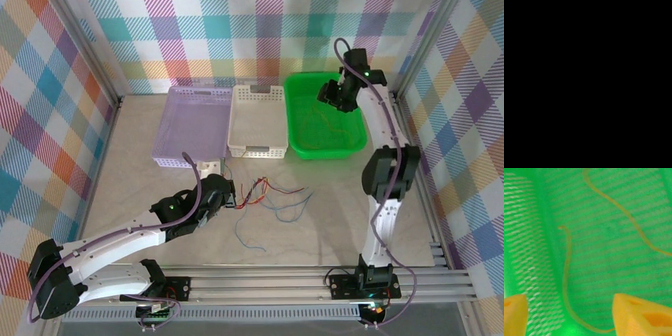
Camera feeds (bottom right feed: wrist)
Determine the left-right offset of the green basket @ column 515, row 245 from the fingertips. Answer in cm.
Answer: Left by 7.1 cm
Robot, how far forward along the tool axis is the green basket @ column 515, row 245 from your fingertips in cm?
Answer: 14.0 cm
